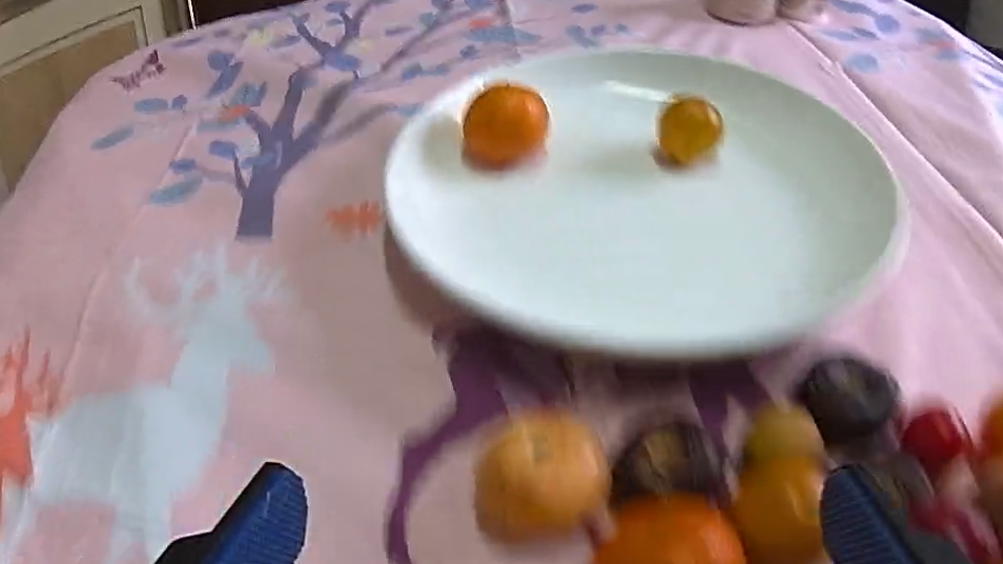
> is the orange near (504,128) thinner than 2 cm across
no
> Measure the orange near (504,128) to the white oval plate near (585,247), straight line. Give it in cm. No need to be exact. Digits only.
8
